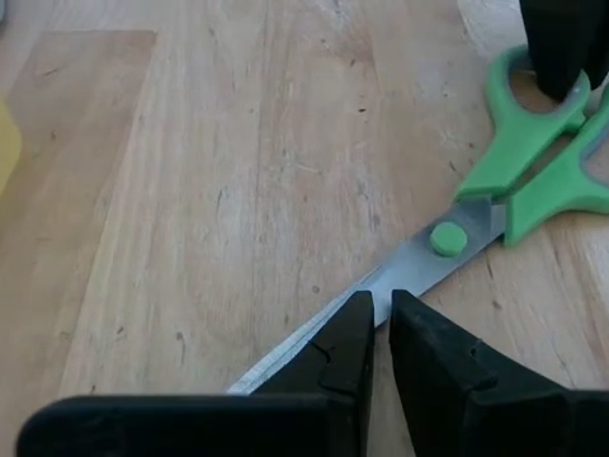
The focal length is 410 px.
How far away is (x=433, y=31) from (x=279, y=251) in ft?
0.391

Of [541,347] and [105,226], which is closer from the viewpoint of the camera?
[541,347]

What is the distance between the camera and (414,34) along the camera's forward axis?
16.7 cm

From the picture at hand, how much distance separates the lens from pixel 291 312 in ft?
0.352

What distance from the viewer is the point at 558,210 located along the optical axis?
0.364 feet

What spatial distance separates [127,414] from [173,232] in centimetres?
8.7

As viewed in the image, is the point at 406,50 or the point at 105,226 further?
the point at 406,50

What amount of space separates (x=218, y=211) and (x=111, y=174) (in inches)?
1.43

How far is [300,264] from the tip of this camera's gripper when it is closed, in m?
0.024

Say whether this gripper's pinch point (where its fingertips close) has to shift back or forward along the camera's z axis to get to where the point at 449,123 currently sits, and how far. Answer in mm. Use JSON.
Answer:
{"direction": "forward", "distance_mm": 32}

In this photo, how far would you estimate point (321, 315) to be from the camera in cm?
10.6

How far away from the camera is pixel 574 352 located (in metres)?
0.098

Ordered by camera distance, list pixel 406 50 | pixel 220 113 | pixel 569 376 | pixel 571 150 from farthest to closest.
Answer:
1. pixel 406 50
2. pixel 220 113
3. pixel 571 150
4. pixel 569 376

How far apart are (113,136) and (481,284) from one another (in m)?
0.122

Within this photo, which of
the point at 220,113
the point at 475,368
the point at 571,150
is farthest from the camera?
the point at 220,113

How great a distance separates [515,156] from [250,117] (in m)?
0.085

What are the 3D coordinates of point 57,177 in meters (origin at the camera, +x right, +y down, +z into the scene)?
(-0.074, -0.015, 0.130)

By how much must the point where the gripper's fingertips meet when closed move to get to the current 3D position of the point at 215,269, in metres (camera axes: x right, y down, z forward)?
(-0.043, -0.009, 0.005)

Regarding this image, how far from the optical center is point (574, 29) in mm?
116

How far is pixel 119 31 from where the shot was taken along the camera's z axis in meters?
0.176

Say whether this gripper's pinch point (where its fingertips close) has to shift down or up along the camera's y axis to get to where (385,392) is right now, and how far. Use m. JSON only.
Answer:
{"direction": "down", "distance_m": 0.018}

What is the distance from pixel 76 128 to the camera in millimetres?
140

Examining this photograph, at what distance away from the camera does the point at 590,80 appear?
0.130 metres

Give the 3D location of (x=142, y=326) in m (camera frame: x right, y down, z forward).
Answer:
(-0.040, 0.024, 0.105)

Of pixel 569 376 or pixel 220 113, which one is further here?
pixel 220 113

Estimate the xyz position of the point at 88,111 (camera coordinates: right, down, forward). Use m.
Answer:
(-0.072, -0.039, 0.143)

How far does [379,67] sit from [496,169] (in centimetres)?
6.7
